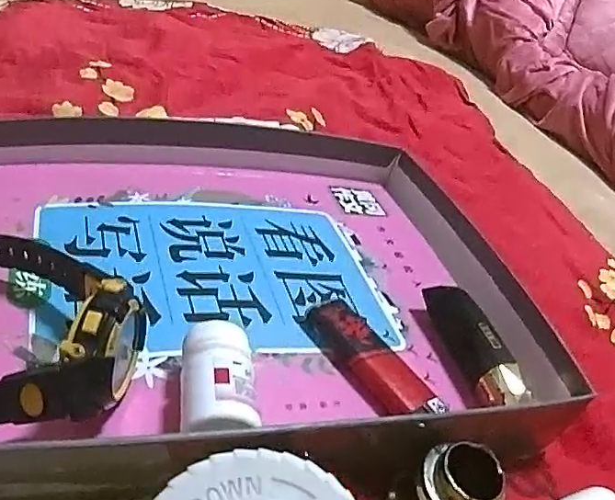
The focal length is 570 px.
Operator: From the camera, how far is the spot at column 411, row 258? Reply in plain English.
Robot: Close to 33.7 cm.
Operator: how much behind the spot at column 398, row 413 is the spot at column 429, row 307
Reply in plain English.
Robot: by 6.5 cm
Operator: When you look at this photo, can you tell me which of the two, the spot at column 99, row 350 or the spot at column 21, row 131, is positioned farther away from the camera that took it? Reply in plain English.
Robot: It would be the spot at column 21, row 131.
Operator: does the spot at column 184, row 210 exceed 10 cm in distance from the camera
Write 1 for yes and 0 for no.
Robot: 1
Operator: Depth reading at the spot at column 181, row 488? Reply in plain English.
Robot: The depth is 10.1 cm.
